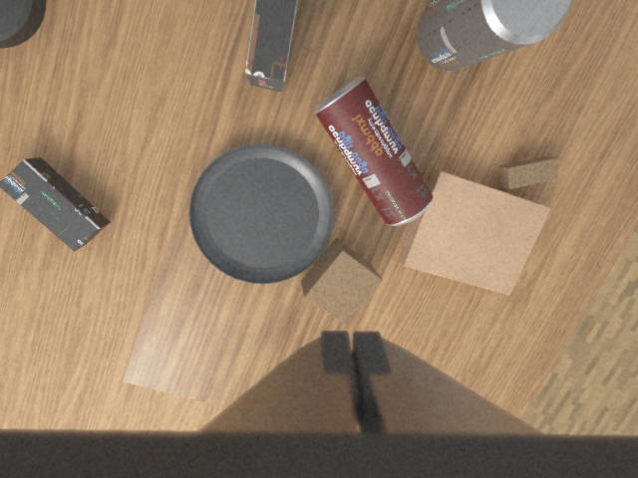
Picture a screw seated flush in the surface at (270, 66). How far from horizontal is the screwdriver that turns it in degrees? About 90°.
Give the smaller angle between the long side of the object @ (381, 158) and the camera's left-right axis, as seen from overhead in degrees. About 56°.
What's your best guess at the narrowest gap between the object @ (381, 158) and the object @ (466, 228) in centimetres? About 0.4 cm.
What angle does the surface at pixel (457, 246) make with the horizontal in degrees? About 0°.
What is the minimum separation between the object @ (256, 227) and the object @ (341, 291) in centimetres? About 0.5 cm.
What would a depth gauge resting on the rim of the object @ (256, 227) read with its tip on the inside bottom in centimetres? About 1.0 cm.
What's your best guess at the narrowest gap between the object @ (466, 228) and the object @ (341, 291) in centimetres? About 2.9 cm.
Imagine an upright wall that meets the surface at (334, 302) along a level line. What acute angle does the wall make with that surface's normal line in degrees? About 0°.
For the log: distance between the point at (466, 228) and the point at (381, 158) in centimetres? About 13.1 cm.
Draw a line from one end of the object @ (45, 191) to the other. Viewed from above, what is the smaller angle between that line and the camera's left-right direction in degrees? About 50°.
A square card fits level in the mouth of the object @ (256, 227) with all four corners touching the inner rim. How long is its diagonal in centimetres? About 13.9 cm.
